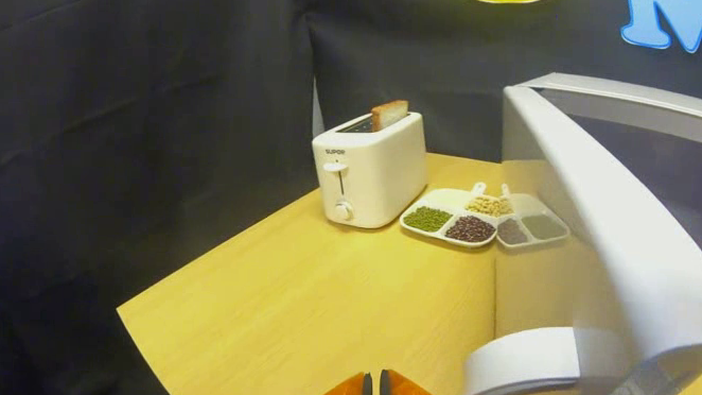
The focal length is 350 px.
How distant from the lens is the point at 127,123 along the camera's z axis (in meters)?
0.66

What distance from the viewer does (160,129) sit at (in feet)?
2.37

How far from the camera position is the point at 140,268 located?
29.29 inches

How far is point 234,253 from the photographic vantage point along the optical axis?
0.55m

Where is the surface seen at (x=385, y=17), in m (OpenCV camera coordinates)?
(0.079, -0.555, 0.809)

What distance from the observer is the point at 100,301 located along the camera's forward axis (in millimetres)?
675

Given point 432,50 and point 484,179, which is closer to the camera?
point 484,179

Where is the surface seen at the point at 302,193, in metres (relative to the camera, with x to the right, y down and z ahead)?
(-0.149, -0.015, 1.064)

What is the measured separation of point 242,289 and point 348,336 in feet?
0.61

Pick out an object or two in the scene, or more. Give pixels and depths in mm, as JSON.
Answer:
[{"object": "white toaster", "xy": [369, 168], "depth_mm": 495}, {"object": "wooden table", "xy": [305, 301], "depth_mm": 409}]

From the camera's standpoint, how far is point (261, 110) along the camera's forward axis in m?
0.91

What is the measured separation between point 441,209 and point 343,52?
659 mm

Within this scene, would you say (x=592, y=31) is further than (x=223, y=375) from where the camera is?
Yes

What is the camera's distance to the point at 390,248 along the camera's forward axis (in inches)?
19.31

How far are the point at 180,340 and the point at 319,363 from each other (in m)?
0.19

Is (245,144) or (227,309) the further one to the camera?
(245,144)

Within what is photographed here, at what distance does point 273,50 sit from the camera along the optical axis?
0.88m

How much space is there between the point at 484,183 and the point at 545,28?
43.9cm
